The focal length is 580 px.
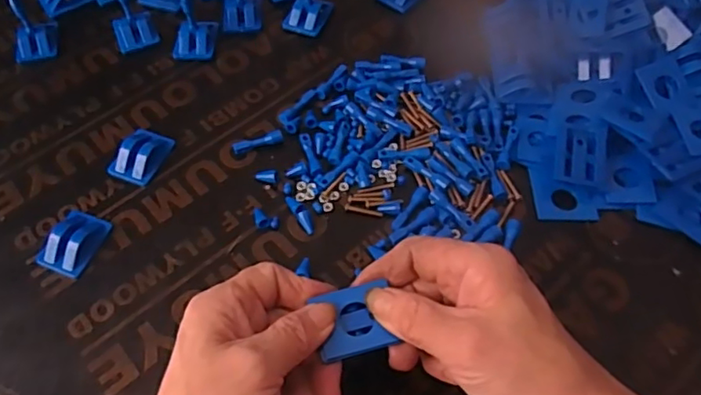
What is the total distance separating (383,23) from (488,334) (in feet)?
1.118

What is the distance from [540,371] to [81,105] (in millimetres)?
392

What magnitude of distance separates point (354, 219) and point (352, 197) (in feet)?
0.056

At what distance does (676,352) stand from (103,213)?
381mm

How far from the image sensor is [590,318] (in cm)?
37.3

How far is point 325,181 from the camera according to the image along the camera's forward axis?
0.422 metres

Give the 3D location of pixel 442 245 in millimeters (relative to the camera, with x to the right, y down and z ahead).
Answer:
(47, 24, 303)

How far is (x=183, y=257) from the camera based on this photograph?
39.1 centimetres

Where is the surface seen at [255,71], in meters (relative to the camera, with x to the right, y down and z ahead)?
(-0.081, -0.107, 0.485)

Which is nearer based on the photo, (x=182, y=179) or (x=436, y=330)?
(x=436, y=330)

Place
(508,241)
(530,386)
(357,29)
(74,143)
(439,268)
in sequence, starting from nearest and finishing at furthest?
(530,386) < (439,268) < (508,241) < (74,143) < (357,29)

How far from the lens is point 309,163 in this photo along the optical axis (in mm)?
428

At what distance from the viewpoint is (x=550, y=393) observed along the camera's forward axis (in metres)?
0.258

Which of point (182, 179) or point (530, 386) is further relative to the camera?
point (182, 179)

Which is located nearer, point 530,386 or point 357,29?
point 530,386

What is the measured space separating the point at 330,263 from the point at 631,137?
231 millimetres

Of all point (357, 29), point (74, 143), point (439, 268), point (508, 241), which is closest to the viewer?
point (439, 268)

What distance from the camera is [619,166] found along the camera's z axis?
42.7 centimetres

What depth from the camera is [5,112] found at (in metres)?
0.458

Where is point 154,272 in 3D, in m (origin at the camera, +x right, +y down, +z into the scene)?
(-0.131, 0.050, 0.384)

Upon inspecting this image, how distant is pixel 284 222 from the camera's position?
406 millimetres

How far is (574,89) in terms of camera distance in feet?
1.522

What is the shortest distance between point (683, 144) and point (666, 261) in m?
0.087
